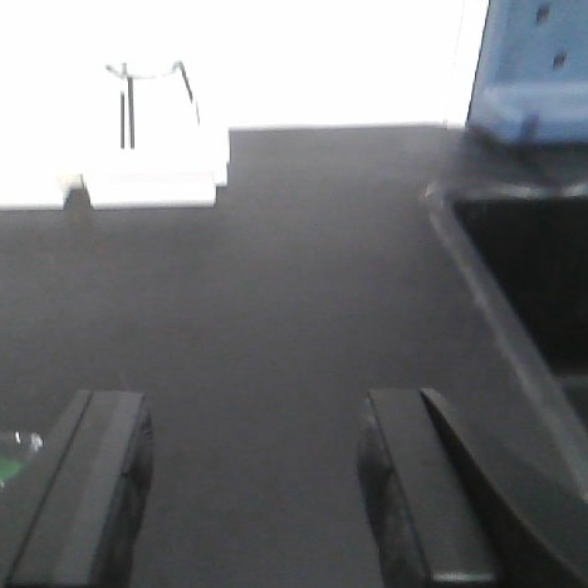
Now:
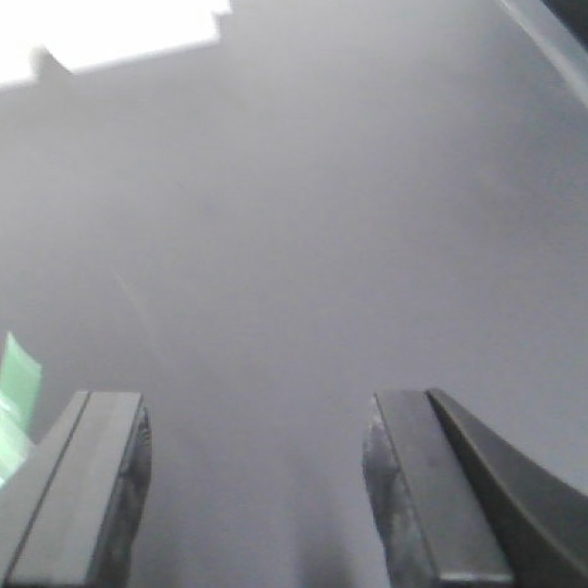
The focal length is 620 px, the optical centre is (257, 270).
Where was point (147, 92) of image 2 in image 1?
[152, 232]
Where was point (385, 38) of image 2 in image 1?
[337, 226]
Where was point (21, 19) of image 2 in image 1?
[67, 163]
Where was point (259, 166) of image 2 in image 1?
[231, 304]
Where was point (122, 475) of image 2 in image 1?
on the gripper
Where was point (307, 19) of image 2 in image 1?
[282, 200]
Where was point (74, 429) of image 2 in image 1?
on the gripper
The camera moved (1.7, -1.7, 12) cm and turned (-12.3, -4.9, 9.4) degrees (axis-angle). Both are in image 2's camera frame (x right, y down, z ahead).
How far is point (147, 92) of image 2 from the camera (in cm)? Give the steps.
Match in image 1: (152, 232)
Lens distortion: small
With the camera's turn undone = (152, 232) rotated by (12.3, 4.9, -9.4) degrees = (187, 110)
Parallax in x = 187 - 147 = 40 px
Pixels from centre = 187 - 257 = -70 px
Depth = (focal length * move right - pixels from centre * move ahead) / parallax = (620 * 1.7 - (-70) * 12) / 40 = (1054 - (-840)) / 40 = 1894 / 40 = 47.4 cm
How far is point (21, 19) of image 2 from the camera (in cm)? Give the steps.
Match in image 1: (67, 163)
Lens distortion: small
With the camera's turn undone = (67, 163) rotated by (12.3, 4.9, -9.4) degrees = (88, 54)
Parallax in x = 88 - 21 = 67 px
Pixels from centre = 88 - 257 = -169 px
Depth = (focal length * move right - pixels from centre * move ahead) / parallax = (620 * 1.7 - (-169) * 12) / 67 = (1054 - (-2028)) / 67 = 3082 / 67 = 46.0 cm
